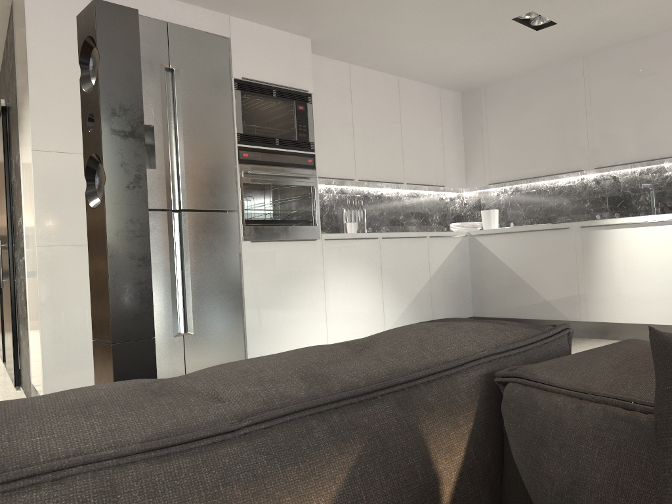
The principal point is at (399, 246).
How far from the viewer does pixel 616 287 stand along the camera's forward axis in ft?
15.4

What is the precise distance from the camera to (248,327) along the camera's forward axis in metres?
3.92

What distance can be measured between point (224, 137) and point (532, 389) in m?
3.60

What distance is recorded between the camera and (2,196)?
442 centimetres

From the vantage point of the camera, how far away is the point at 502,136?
5835 mm

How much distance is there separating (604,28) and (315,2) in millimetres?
2308

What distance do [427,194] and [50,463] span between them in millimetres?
5840

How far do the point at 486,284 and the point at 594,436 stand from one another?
5086 mm

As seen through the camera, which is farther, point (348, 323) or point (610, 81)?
point (610, 81)

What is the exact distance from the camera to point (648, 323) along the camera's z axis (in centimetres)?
453

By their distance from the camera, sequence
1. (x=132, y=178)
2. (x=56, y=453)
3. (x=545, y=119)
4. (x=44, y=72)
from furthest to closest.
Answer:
1. (x=545, y=119)
2. (x=44, y=72)
3. (x=132, y=178)
4. (x=56, y=453)

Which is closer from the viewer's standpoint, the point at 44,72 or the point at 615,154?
the point at 44,72

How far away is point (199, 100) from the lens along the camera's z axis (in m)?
3.75

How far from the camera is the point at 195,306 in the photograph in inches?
144

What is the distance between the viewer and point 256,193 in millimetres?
4031

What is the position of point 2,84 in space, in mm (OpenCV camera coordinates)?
(-3124, -1276, 4549)

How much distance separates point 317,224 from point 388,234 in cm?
75

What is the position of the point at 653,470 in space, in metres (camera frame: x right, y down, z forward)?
(0.22, 0.19, 0.50)

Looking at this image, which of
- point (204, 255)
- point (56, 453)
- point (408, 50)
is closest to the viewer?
point (56, 453)

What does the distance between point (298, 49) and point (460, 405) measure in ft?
13.5

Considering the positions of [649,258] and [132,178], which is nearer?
[132,178]

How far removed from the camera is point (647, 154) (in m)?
4.84

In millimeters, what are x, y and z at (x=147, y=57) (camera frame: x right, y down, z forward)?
(-1529, -1149, 3513)
